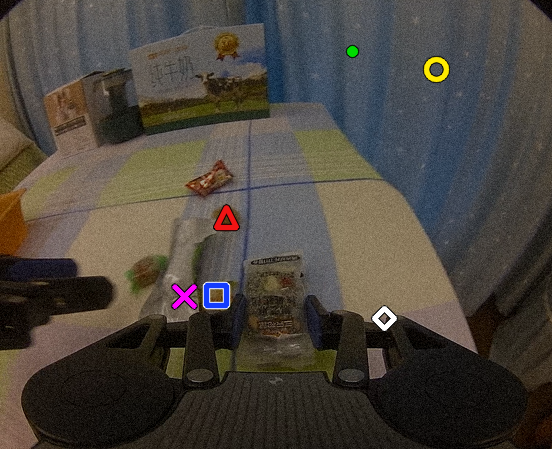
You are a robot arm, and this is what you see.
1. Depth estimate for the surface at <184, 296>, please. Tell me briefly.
Estimated at 17.1 centimetres.
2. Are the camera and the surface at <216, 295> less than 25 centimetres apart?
Yes
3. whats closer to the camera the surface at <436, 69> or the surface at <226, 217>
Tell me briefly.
The surface at <226, 217>, I think.
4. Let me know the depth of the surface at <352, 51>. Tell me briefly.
About 49.2 centimetres.
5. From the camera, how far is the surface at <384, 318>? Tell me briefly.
Depth: 16.6 centimetres.
